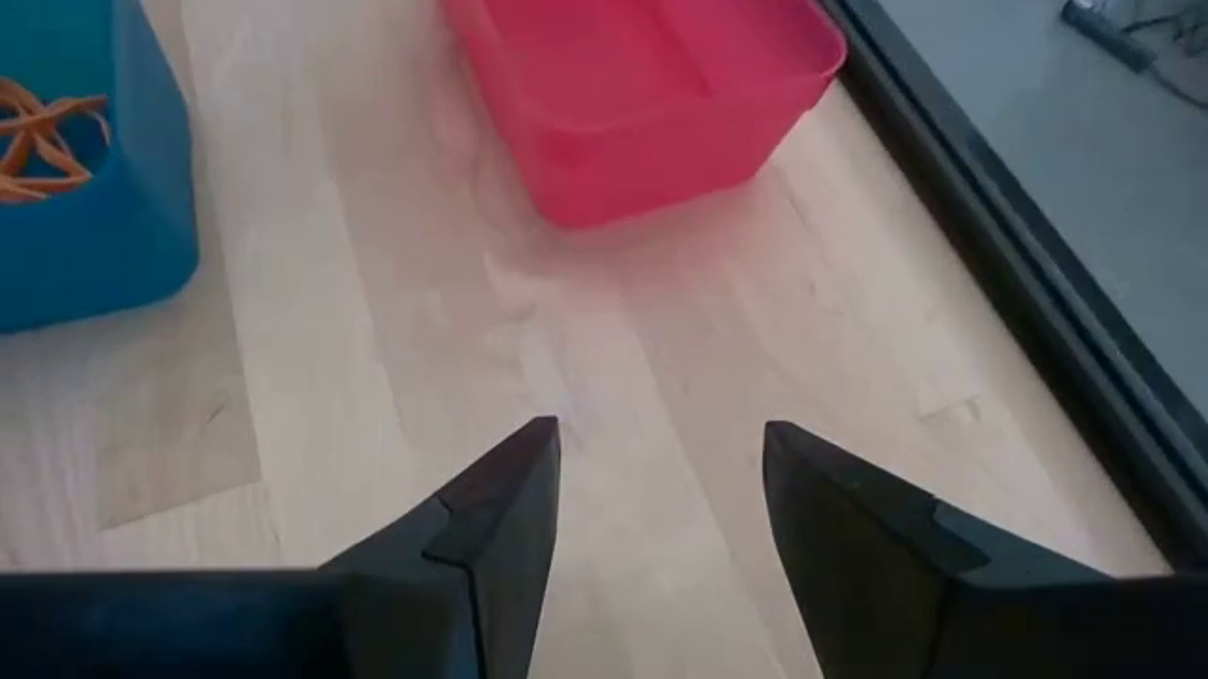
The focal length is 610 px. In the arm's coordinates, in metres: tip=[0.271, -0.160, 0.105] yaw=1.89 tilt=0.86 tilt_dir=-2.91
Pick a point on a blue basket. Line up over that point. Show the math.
Blue basket: pixel (99, 246)
Spot straight below the gripper: (603, 552)
Error right in the image ≈ -0.162 m
Error up in the image ≈ 0.078 m
Image right, in the arm's axes = (cos(yaw), sin(yaw)) = (cos(1.89), sin(1.89)) = (-0.314, 0.949)
Image up, in the arm's axes = (-sin(yaw), cos(yaw)) = (-0.949, -0.314)
Move = error right × image right + error up × image up = -0.162 × (-0.314, 0.949) + 0.078 × (-0.949, -0.314) = (-0.023, -0.178) m
Goal = tip + move = (0.271, -0.160) + (-0.023, -0.178) = (0.248, -0.338) m
Length of the move = √((-0.023)² + (-0.178)²) = 0.179 m
Lined up before the move (within 0.02 m)? 0.179 ≥ 0.02, so no
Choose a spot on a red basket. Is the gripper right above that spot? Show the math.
Red basket: pixel (648, 93)
Spot straight below the gripper: (603, 552)
Error right in the image ≈ 0.018 m
Error up in the image ≈ 0.211 m
Image right, in the arm's axes = (cos(yaw), sin(yaw)) = (cos(1.89), sin(1.89)) = (-0.314, 0.949)
Image up, in the arm's axes = (-sin(yaw), cos(yaw)) = (-0.949, -0.314)
Move = error right × image right + error up × image up = 0.018 × (-0.314, 0.949) + 0.211 × (-0.949, -0.314) = (-0.206, -0.049) m
Goal = tip + move = (0.271, -0.160) + (-0.206, -0.049) = (0.065, -0.209) m
Length of the move = √((-0.206)² + (-0.049)²) = 0.212 m
Lined up (within 0.02 m)? 0.212 ≥ 0.02, so no
